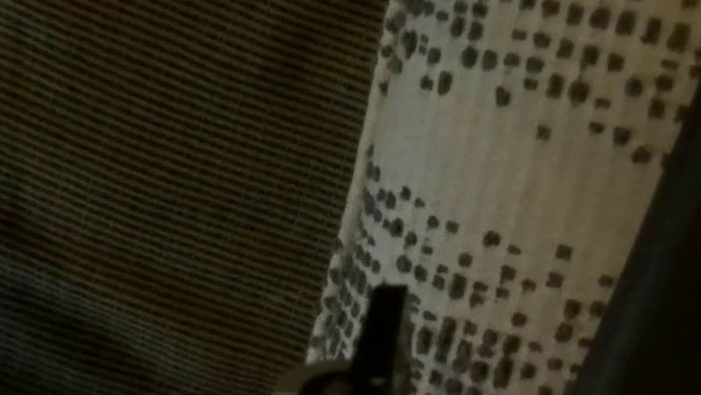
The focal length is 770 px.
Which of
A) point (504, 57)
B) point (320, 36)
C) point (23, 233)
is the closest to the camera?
point (504, 57)

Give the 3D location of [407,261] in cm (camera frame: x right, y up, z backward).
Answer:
(1.8, -1.9, -23.1)

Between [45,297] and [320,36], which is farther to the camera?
[45,297]

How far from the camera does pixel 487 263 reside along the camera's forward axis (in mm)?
215

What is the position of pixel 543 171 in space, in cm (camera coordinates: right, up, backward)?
(5.2, 0.7, -20.2)

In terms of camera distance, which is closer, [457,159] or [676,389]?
[676,389]

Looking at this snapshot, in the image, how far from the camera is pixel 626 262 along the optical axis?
7.14 inches

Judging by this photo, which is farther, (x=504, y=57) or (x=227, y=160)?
(x=227, y=160)

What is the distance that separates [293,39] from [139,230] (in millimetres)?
131

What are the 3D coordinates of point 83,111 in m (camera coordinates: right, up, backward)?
(-0.133, 0.043, -0.417)

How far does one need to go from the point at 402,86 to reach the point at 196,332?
242mm

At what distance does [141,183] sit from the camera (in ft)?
1.375

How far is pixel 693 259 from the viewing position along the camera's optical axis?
0.543ft

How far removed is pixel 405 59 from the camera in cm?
23.3

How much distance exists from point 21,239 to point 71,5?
0.418 feet

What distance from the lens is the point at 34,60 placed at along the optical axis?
41.7cm

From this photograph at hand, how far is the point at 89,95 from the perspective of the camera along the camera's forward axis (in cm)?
41.4

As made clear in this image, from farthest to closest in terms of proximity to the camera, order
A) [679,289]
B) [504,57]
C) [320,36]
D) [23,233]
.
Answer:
1. [23,233]
2. [320,36]
3. [504,57]
4. [679,289]

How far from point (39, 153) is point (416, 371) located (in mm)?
273

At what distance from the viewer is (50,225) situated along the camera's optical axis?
436 millimetres

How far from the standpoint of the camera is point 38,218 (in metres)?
0.437

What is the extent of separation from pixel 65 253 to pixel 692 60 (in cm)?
35.2

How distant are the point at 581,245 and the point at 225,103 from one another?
0.243m
